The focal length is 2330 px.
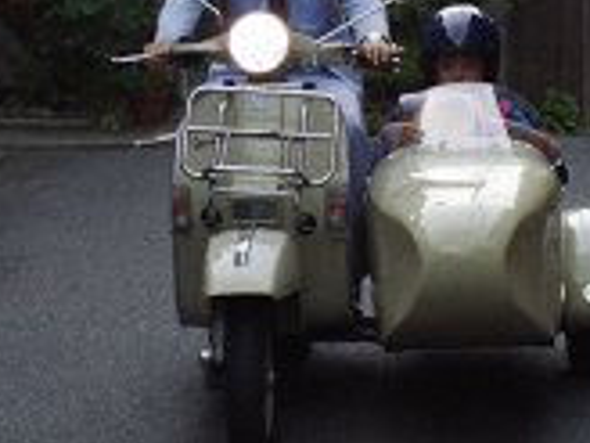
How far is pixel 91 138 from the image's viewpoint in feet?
57.8

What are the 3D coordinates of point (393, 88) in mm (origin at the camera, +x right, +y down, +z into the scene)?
(770, -1035, 18083)

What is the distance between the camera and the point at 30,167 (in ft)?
52.5

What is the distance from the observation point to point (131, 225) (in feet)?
42.0

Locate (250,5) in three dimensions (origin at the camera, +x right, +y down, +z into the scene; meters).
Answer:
(-0.16, -0.75, 8.07)

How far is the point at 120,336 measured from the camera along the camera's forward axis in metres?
9.34

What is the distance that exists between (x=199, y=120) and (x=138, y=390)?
136 centimetres

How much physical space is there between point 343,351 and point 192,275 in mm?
1738

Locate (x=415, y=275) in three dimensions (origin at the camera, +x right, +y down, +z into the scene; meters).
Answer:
(0.36, 0.16, 6.87)

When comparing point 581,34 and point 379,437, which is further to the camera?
point 581,34

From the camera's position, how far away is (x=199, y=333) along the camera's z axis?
30.6 ft

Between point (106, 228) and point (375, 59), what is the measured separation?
5525mm

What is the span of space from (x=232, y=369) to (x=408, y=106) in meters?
1.53

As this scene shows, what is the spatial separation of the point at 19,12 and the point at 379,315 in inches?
547

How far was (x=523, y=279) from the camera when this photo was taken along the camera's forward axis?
22.8 feet

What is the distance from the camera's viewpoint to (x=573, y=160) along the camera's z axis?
51.3 ft

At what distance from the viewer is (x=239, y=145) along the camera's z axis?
7.27 metres

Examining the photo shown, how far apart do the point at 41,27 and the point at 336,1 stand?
1065cm

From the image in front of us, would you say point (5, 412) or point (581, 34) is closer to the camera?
point (5, 412)

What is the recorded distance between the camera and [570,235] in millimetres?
7785
